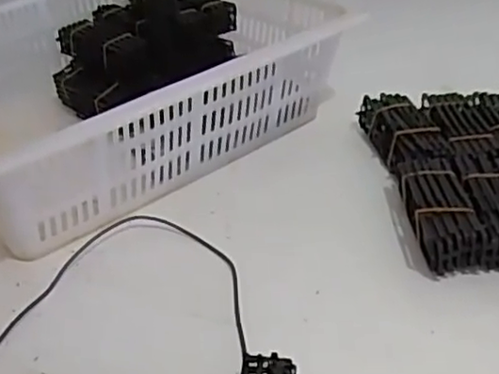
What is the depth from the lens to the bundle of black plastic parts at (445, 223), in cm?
60.3
